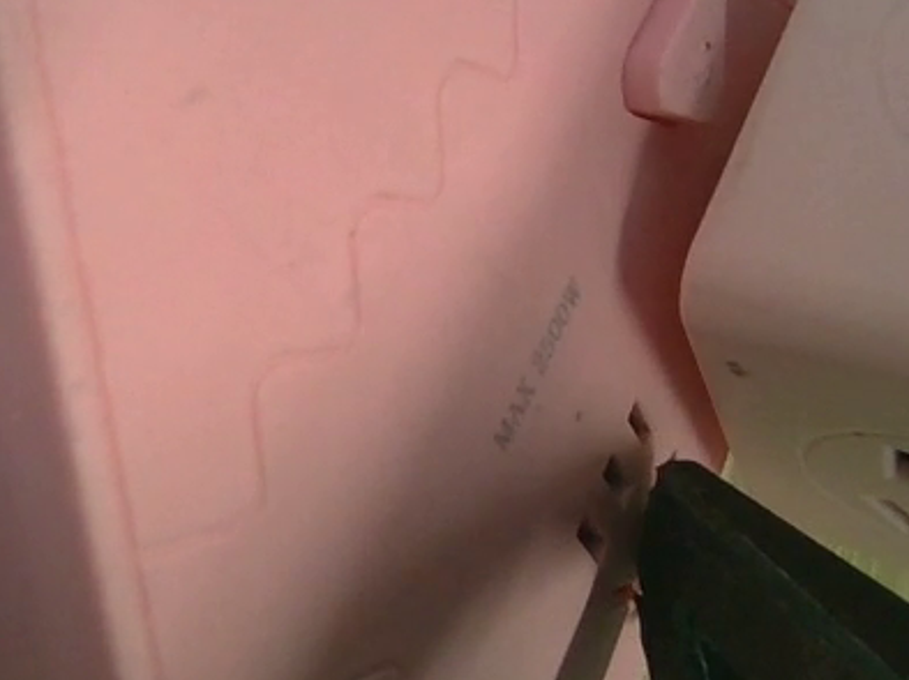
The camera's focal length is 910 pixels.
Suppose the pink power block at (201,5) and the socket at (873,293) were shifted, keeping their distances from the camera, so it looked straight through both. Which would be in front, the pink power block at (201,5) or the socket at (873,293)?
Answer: the pink power block
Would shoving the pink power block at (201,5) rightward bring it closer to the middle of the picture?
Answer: yes
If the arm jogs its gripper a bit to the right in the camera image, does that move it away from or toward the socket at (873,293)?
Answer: toward
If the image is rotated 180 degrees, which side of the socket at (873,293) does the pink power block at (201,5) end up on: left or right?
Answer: right
